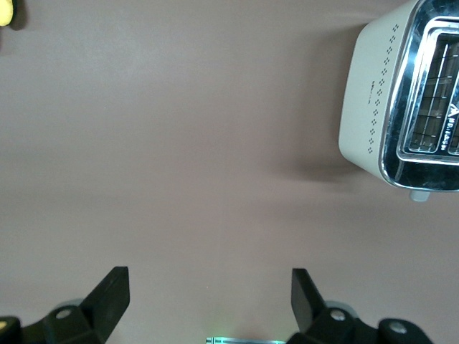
In this image, the toaster near <399, 129> sits on the gripper's right.
The fingertips would draw level with the toaster near <399, 129> after a forward move of 19.6 cm.
The gripper's vertical error to the toaster near <399, 129>, expressed in its own frame, is 9.3 cm up.
